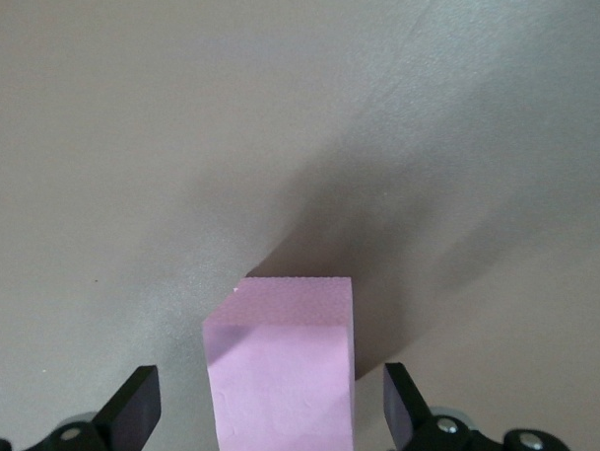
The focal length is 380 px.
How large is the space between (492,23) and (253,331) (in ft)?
0.554

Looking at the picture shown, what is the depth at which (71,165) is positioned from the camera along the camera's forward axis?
0.704 feet

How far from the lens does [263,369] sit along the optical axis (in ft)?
0.502

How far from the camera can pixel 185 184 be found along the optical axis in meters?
0.207

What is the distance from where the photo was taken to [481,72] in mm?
174

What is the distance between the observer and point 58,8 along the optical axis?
197 millimetres

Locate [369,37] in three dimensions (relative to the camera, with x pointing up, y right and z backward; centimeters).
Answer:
(8.7, 3.3, -17.8)

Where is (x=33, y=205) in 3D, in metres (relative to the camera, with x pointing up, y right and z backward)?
(0.012, -0.158, -0.224)

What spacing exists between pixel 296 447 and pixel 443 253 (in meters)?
0.115

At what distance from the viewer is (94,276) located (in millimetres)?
228

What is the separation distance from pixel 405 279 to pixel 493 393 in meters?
0.081

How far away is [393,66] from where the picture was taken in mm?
179

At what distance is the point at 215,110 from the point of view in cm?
19.6

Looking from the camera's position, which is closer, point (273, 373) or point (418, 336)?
point (273, 373)

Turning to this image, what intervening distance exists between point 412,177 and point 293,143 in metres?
0.062

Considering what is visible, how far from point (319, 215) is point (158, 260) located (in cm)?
9.7

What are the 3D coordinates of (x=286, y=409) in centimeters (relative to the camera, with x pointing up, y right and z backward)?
(-7.6, -0.6, -15.5)

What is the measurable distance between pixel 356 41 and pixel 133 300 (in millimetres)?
188

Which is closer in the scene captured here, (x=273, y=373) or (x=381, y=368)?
(x=273, y=373)

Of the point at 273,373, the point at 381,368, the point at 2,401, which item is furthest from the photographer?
the point at 2,401

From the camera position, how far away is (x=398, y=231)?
195 millimetres

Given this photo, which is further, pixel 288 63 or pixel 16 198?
pixel 16 198

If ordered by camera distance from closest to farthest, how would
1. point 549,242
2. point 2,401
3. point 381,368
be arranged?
point 549,242
point 381,368
point 2,401
